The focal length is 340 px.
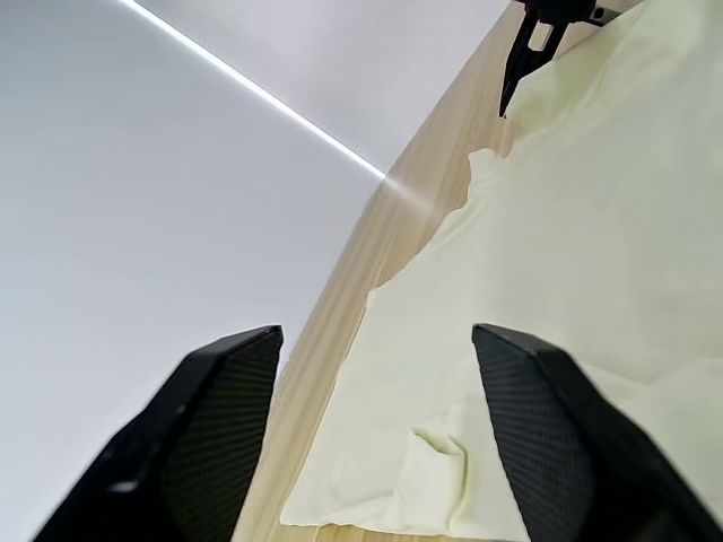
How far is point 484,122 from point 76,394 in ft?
2.434

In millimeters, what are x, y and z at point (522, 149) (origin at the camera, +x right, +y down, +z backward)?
(161, -148, -352)

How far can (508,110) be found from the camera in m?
0.342

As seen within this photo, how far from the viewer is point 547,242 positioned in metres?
0.254

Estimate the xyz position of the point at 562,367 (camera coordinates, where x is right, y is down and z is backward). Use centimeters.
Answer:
(3.8, 1.4, -6.7)

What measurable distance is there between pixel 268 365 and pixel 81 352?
639 millimetres

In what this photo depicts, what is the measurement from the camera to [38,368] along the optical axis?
52.1 centimetres

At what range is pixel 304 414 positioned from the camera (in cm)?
50.5

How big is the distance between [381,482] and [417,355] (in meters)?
0.117

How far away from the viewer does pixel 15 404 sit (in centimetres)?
49.3

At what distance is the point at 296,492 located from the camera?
0.391m

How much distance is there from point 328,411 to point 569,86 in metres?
0.428

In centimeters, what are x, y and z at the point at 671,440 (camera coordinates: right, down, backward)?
(12.1, 5.8, -13.5)

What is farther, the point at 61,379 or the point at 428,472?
the point at 61,379

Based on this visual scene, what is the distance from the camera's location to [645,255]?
0.184 m

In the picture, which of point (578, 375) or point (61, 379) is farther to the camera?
point (61, 379)

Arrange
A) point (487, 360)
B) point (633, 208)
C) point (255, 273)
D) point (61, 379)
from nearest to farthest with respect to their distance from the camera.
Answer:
point (487, 360), point (633, 208), point (61, 379), point (255, 273)

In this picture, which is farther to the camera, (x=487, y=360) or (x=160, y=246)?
(x=160, y=246)

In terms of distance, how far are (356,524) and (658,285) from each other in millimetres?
262

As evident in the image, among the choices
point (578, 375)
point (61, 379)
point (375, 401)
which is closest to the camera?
point (578, 375)

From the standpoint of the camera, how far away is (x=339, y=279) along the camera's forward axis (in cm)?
75.4

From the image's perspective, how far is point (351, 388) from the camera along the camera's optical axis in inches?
16.52

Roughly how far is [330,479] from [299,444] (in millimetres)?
124
